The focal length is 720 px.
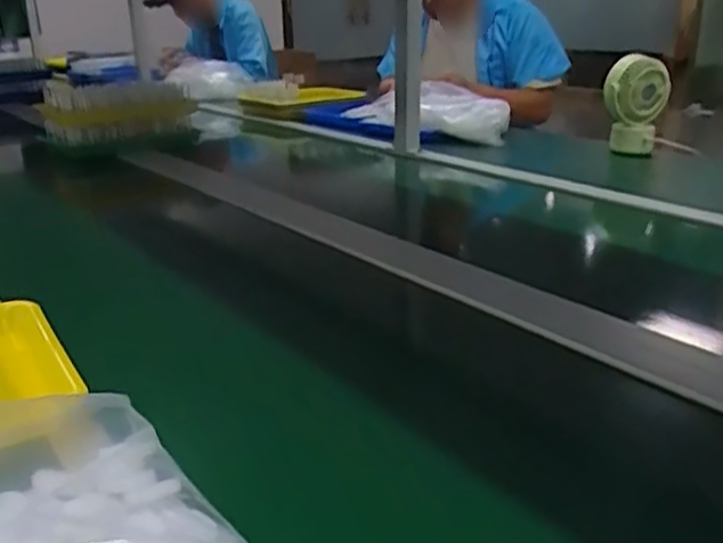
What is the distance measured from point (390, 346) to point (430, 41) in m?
0.827

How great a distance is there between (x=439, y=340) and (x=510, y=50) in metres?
0.919

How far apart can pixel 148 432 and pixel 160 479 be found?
3.7 centimetres

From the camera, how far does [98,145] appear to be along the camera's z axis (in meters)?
1.492

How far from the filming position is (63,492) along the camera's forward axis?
18.12 inches

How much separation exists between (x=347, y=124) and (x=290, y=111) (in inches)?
8.86

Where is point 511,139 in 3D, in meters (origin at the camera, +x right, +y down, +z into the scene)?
(0.420, -0.369, 2.009)

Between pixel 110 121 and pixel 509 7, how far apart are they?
1076 millimetres

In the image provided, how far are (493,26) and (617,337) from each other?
1.398 m

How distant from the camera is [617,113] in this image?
1.436m

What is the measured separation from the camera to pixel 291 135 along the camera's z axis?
2079 mm

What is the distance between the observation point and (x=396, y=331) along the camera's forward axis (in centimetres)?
151.8

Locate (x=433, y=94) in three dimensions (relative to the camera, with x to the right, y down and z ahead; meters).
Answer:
(0.167, -0.410, 1.660)

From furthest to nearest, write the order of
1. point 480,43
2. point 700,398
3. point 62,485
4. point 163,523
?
point 480,43 → point 700,398 → point 62,485 → point 163,523

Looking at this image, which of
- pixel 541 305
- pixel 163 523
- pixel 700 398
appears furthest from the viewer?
pixel 541 305

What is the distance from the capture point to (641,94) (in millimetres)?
1414

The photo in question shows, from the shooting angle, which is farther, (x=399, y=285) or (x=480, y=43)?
(x=480, y=43)

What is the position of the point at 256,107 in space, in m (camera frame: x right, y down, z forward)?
(-0.297, -0.461, 2.020)

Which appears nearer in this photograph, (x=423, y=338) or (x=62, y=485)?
(x=62, y=485)

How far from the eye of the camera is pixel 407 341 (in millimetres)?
1539

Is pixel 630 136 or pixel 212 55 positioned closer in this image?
pixel 630 136

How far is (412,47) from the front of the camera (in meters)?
1.343

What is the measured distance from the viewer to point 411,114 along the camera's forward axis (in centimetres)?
145.0
